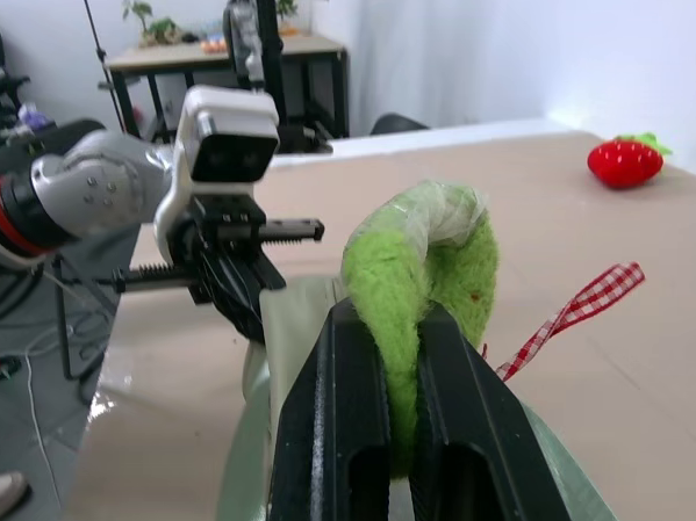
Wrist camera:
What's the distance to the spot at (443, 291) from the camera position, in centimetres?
11.3 cm.
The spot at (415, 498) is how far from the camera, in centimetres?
6.5 cm.
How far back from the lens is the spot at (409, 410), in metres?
0.065 m.
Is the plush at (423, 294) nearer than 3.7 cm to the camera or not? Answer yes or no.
No.
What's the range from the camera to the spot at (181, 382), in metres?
0.353 m.
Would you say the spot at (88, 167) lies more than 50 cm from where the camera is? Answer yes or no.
No.
